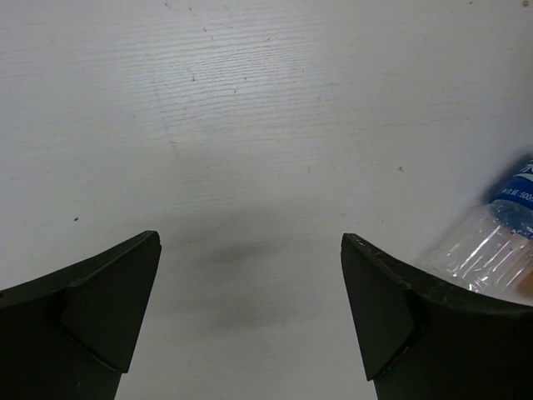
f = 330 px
Operator: What is the remaining forward travel for the fingers to reach the bottle? In centimetres, please. Leave out the unit.
Robot: 9.1
Operator: Relative to where the hand is now, is the bottle left or right?
Robot: right
